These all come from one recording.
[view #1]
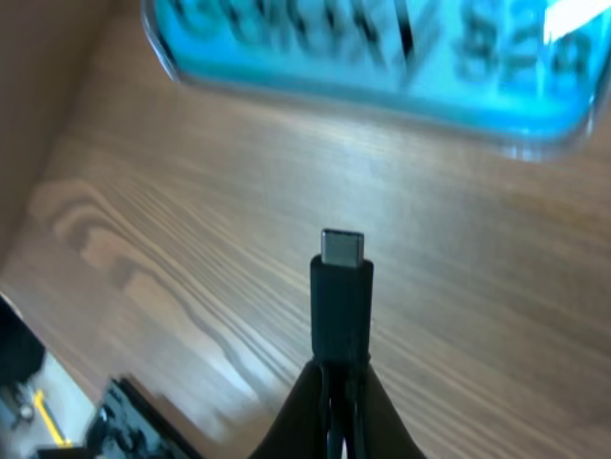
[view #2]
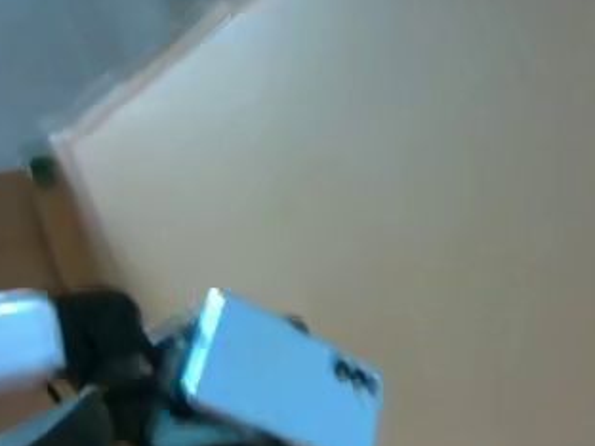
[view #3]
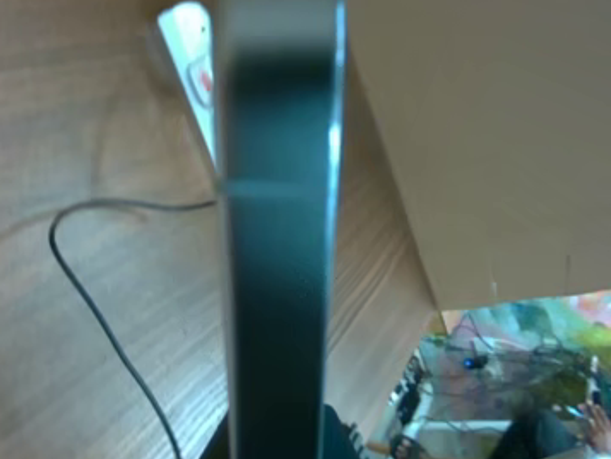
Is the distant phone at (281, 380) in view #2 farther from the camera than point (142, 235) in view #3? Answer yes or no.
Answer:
No
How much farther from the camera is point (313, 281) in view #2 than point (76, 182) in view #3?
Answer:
0.44 m
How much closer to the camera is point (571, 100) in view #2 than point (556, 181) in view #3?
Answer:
0.23 m
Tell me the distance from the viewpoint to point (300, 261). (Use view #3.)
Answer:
~0.05 m
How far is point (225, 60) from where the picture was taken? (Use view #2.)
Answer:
~0.90 m
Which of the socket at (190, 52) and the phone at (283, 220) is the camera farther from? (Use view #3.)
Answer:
The socket
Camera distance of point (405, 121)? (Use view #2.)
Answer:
~0.73 m
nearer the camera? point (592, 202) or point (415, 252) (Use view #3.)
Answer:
Point (592, 202)
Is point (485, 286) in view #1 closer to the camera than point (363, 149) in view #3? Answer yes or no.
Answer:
Yes
